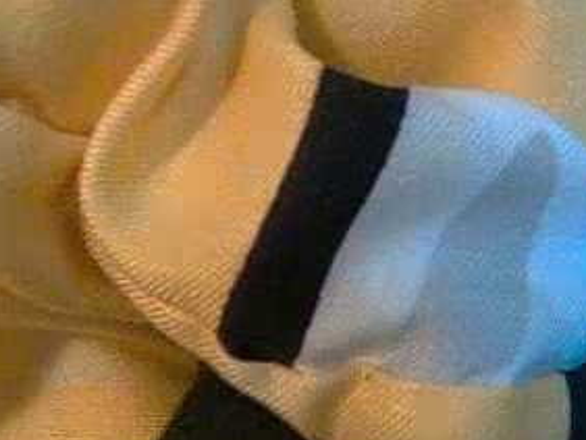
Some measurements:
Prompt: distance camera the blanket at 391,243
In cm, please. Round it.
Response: roughly 6 cm

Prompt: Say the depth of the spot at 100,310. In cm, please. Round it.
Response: roughly 8 cm

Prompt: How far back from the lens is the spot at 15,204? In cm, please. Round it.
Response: roughly 7 cm

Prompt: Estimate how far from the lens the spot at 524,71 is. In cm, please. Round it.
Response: roughly 7 cm

